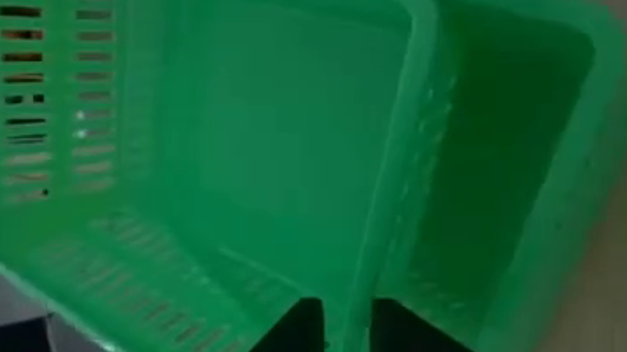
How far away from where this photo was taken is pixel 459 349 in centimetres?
8.0

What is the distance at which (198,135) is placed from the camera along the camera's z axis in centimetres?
21.4

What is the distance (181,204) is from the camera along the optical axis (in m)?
0.223

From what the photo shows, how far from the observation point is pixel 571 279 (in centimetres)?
14.5

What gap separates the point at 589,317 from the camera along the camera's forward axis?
0.144 metres

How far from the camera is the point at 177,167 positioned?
0.724 ft

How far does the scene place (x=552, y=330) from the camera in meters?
0.150
